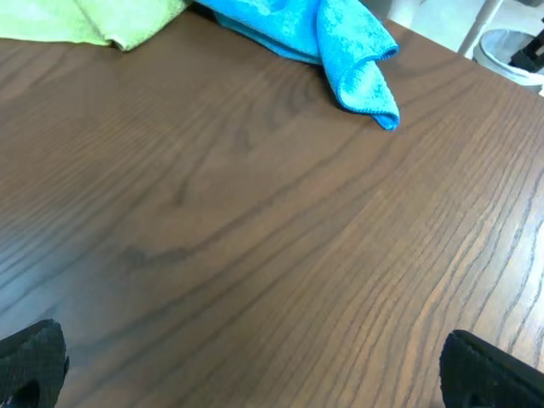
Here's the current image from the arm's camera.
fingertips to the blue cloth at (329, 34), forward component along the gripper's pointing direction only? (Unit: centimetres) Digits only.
32.3
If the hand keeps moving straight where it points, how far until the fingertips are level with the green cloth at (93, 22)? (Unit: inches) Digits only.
13.4
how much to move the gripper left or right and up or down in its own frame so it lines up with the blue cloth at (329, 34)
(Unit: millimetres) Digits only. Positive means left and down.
-69, -74
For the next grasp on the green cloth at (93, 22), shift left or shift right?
left
